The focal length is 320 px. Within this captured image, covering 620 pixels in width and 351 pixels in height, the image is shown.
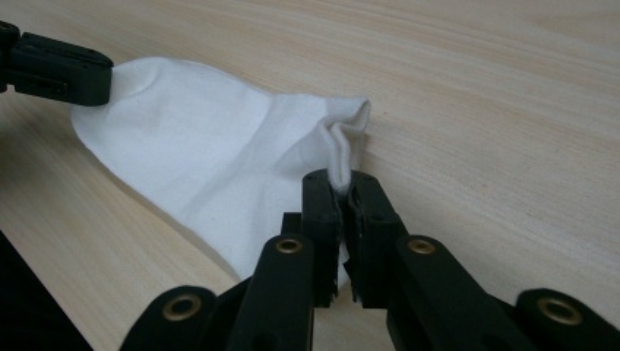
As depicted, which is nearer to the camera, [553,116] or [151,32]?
[553,116]

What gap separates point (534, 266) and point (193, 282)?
0.137m

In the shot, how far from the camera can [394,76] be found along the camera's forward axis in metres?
0.163

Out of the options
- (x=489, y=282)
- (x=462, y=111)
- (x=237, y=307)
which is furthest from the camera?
(x=462, y=111)

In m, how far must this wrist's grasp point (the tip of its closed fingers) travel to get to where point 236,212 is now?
0.048

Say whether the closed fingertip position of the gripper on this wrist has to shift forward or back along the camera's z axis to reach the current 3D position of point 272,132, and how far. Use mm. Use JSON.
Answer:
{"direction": "forward", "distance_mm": 46}

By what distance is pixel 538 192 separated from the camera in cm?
12.4

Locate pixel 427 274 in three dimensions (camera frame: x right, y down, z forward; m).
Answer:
(0.023, 0.019, 0.061)

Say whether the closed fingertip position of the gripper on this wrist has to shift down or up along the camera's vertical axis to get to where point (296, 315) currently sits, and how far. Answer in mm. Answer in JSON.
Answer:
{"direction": "down", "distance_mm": 16}

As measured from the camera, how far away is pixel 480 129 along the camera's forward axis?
0.459ft

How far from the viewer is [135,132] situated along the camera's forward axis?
0.579 feet

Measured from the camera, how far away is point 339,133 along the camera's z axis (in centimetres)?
11.2

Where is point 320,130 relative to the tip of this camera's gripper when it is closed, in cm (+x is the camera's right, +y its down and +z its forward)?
(-0.5, -2.2, 0.1)

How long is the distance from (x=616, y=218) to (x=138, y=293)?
0.647ft

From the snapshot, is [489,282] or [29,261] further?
[29,261]

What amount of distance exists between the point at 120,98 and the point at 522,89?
20.3 centimetres

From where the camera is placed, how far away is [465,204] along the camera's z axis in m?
0.128

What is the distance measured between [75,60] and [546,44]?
231 millimetres

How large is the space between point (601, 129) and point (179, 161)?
19.3 cm

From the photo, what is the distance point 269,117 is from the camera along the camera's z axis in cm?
16.6

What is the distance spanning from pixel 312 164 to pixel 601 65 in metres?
0.135

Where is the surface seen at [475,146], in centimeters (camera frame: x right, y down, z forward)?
(7.2, -1.2, 13.7)

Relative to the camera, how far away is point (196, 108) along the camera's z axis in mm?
176

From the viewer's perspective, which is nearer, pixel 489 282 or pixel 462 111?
pixel 489 282

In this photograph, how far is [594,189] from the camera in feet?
0.392

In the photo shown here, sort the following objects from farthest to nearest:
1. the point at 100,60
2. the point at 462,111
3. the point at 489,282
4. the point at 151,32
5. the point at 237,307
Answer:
the point at 151,32 > the point at 100,60 > the point at 462,111 > the point at 489,282 > the point at 237,307

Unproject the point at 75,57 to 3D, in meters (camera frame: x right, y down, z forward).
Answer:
(-0.120, -0.060, 0.162)
